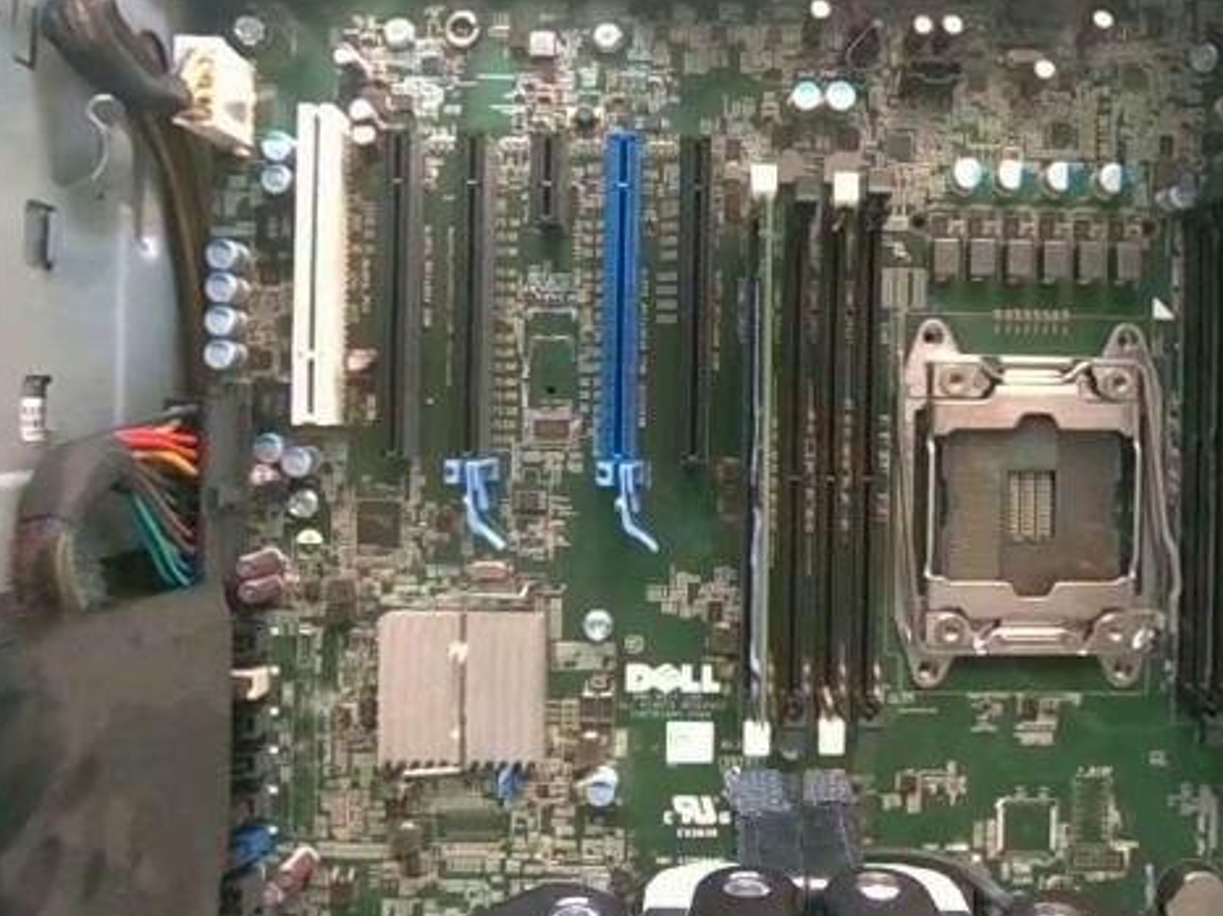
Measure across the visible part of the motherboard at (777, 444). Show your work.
True size ≈ 26.9 cm
Edges: (255, 444), (1211, 444)
Apparent size = 1211 - 255 = 956 px
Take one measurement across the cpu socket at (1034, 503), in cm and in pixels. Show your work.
True size ≈ 8.4 cm
Edges: (1034, 358), (1034, 654)
Apparent size = 654 - 358 = 296 px
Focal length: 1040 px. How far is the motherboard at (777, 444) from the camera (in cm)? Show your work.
Depth = focal length * true size / apparent size = 1040 * 26.9 / 956 = 29.3 cm
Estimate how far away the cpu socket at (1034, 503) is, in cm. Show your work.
Depth = focal length * true size / apparent size = 1040 * 8.4 / 296 = 29.5 cm
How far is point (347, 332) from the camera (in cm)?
29.0
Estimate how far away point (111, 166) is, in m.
0.253
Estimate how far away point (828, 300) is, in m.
0.293
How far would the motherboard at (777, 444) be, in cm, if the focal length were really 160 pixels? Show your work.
Depth = focal length * true size / apparent size = 160 * 26.9 / 956 = 4.5 cm
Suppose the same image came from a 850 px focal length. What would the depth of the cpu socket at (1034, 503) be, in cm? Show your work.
Depth = focal length * true size / apparent size = 850 * 8.4 / 296 = 24.1 cm
